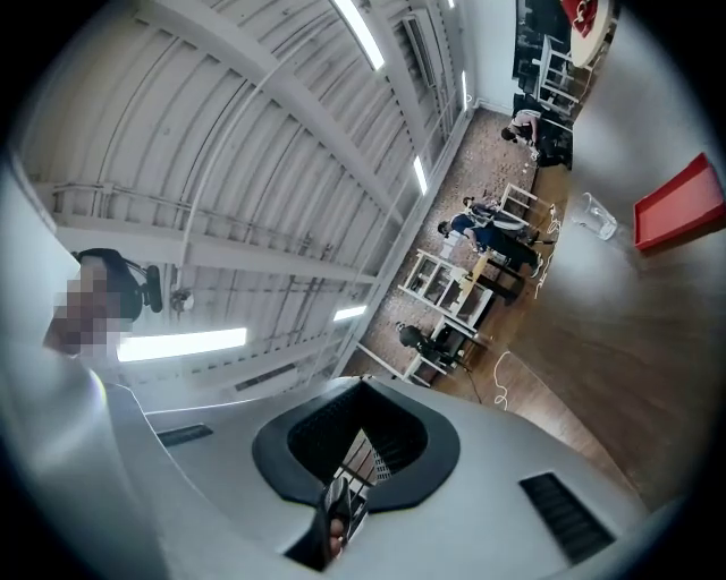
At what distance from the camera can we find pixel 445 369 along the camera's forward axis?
13.318 feet

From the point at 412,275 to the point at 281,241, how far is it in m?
3.249

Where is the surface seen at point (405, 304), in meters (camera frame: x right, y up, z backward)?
(1.191, -0.319, -4.738)

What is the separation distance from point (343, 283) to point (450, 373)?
3.414 metres

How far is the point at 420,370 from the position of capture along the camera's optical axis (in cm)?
448.2

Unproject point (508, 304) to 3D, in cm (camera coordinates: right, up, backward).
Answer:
(260.8, -20.2, -253.1)

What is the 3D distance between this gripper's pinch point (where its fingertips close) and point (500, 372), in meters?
2.611

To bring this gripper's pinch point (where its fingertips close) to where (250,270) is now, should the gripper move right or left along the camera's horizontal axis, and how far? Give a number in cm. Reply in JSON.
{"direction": "left", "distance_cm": 127.1}

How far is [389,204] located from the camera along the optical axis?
11.369 feet

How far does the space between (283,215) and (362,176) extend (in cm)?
142.8

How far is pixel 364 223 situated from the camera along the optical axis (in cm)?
356.3

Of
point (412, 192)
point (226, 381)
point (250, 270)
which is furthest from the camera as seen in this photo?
point (412, 192)

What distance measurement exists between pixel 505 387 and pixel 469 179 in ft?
16.608

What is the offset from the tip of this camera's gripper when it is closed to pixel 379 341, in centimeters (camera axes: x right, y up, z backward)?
(50.3, -143.9, -501.3)

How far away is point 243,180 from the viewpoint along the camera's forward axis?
54.61 inches

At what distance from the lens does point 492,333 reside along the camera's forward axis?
2.638 meters

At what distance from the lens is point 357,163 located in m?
2.152

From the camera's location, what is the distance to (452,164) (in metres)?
4.003

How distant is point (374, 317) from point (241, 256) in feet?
13.499

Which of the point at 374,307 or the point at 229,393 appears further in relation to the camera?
the point at 374,307

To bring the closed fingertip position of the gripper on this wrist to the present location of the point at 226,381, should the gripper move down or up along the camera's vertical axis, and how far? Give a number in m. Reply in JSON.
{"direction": "down", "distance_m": 1.370}

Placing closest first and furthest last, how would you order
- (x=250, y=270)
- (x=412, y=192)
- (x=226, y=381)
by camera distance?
(x=250, y=270), (x=226, y=381), (x=412, y=192)

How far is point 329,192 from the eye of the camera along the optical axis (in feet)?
7.865

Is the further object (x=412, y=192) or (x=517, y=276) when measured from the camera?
(x=412, y=192)

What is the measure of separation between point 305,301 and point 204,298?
1.842 meters

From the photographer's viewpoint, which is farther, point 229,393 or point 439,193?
point 439,193

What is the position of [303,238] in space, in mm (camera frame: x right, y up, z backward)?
(-919, 840, -2492)
